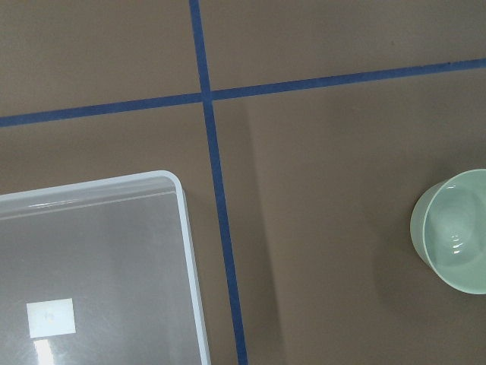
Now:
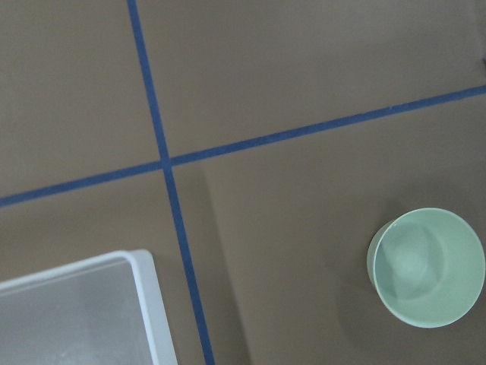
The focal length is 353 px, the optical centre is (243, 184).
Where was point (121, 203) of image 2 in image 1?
[157, 133]
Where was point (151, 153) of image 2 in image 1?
[191, 84]
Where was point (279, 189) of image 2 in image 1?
[324, 137]
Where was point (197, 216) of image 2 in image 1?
[235, 155]
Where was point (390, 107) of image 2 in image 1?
[451, 62]
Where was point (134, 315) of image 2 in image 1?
[159, 251]
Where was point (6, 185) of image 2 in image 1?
[36, 101]
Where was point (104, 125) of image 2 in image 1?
[145, 49]
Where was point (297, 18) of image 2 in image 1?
out of view
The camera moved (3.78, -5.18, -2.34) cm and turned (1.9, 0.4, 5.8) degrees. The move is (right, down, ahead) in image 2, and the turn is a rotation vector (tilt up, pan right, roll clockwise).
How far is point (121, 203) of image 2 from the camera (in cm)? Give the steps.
Same point in image 1: (157, 133)
Lens distortion: small
Without the rotation = (157, 133) rotated by (-1.9, -0.4, -5.8) degrees = (151, 154)
Parallax in y = 154 - 203 = -49 px
Pixels from centre = 154 - 184 = -30 px
Depth = (focal length * move down - pixels from centre * move ahead) / parallax = (353 * (-5.18) - (-30) * (-2.34)) / (-49) = (-1828.54 - 70.2) / (-49) = -1898.74 / (-49) = 38.7 cm
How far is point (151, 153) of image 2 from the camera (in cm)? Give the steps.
Same point in image 1: (191, 84)
Lens distortion: small
Without the rotation = (191, 84) rotated by (-1.9, -0.4, -5.8) degrees = (180, 102)
Parallax in y = 102 - 153 = -51 px
Pixels from centre = 102 - 184 = -82 px
Depth = (focal length * move down - pixels from centre * move ahead) / parallax = (353 * (-5.18) - (-82) * (-2.34)) / (-51) = (-1828.54 - 191.88) / (-51) = -2020.42 / (-51) = 39.6 cm
